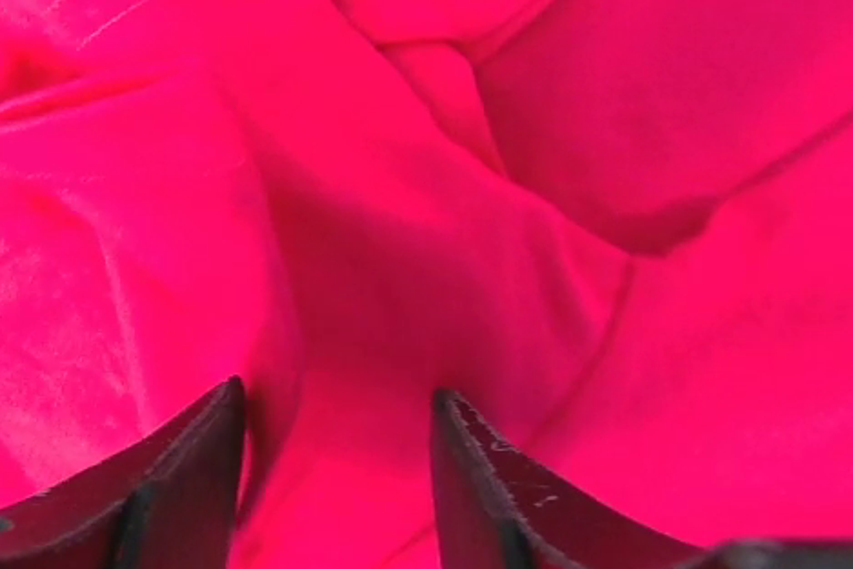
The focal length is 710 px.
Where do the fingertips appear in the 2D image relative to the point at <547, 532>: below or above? Above.
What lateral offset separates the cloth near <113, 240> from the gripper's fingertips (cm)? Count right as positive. -4.7
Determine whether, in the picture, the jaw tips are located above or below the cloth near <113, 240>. Below.
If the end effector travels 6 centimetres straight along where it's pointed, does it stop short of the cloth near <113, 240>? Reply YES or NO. NO.
